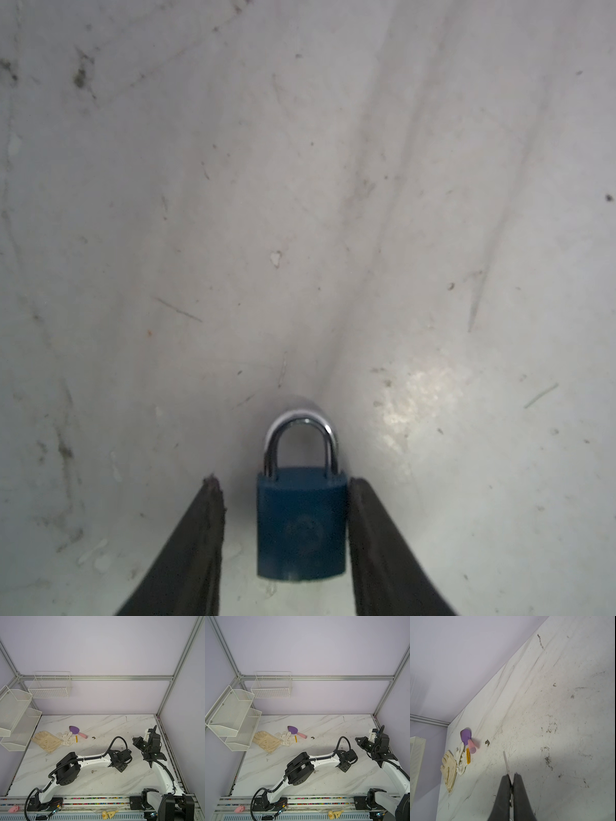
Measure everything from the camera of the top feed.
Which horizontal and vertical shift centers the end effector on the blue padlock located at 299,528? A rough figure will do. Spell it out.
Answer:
four millimetres to the right, two millimetres down
